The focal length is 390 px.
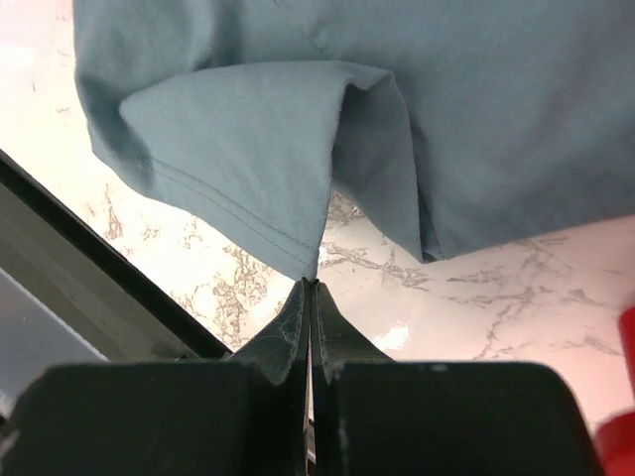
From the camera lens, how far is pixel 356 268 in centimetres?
21.0

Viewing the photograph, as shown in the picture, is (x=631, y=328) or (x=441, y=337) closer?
(x=631, y=328)

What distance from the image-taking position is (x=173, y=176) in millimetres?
200

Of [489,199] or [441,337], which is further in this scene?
[441,337]

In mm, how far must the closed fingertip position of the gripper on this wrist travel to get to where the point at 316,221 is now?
28

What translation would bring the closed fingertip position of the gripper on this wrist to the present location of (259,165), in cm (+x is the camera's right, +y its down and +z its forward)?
(-2.0, -5.0, 0.4)

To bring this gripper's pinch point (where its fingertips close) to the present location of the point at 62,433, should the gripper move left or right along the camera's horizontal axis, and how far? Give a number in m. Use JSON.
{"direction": "left", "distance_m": 0.018}

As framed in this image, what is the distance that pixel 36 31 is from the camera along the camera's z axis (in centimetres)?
21.4

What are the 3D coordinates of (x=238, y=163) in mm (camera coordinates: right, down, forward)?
(-32, -31, 160)

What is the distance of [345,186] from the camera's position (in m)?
0.17

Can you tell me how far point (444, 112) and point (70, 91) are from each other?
21.3 centimetres

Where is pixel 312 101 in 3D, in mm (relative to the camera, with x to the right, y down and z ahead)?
(-1, -45, 128)

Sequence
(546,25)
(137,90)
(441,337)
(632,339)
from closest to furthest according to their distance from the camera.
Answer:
(546,25) < (632,339) < (137,90) < (441,337)

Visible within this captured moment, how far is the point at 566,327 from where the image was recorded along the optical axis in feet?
0.59

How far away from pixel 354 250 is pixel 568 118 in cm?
10.9

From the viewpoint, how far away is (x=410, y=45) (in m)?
0.14

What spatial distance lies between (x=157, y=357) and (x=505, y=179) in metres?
0.32

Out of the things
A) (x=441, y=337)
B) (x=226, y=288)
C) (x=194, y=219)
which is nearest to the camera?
(x=441, y=337)

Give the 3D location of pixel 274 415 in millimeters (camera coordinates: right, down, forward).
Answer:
(-5, 21, 47)

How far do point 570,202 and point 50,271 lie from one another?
389mm

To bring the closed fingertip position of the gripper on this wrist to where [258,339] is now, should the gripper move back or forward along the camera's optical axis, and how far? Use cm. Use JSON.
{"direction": "back", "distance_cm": 5.8}

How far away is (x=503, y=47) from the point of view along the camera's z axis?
133mm

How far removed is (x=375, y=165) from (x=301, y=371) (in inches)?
4.13

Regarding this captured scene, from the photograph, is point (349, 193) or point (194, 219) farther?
point (194, 219)

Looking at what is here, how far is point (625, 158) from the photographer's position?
135mm

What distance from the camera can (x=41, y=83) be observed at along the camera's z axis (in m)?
0.23

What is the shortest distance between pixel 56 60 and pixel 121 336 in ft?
0.77
